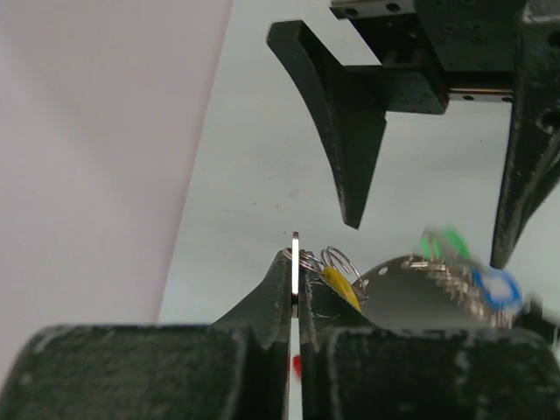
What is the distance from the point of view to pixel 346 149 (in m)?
0.21

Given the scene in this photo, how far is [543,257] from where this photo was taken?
14.21 inches

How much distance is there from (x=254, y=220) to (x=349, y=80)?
0.45 metres

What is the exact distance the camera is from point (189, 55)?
732mm

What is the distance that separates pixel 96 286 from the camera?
66.9 cm

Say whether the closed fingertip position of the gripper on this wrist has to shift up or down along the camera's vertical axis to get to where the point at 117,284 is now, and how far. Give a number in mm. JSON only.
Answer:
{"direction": "down", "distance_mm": 116}

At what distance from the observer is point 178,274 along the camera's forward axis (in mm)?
741

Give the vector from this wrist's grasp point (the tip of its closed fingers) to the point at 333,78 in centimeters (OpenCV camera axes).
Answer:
(2.1, -8.6, 4.2)

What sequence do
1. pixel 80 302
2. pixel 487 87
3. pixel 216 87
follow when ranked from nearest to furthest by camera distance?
pixel 487 87, pixel 80 302, pixel 216 87

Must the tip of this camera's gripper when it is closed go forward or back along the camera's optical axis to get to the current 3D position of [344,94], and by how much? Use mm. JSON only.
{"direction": "forward", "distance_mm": 52}

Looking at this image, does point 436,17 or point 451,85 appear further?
point 451,85

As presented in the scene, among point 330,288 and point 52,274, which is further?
point 52,274

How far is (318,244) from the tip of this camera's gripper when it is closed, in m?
0.40

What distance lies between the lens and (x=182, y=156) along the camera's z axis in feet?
2.47

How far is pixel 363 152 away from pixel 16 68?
1.813 feet

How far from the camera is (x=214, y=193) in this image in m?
0.71

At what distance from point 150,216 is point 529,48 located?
690mm

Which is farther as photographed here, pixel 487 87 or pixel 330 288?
pixel 487 87

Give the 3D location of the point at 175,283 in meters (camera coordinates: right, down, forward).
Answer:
(-0.201, 0.142, 0.741)

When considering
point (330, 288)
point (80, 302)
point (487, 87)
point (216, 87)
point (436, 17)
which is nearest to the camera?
point (330, 288)

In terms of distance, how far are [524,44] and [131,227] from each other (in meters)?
0.68

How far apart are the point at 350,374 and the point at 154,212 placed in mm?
737

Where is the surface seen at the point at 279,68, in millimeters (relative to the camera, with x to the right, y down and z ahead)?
(0, -246, 656)

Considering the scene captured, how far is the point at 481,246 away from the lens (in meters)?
0.40

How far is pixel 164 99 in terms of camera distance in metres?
0.71

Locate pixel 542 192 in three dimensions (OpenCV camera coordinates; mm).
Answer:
(129, -8, 176)

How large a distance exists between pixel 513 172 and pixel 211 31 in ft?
2.41
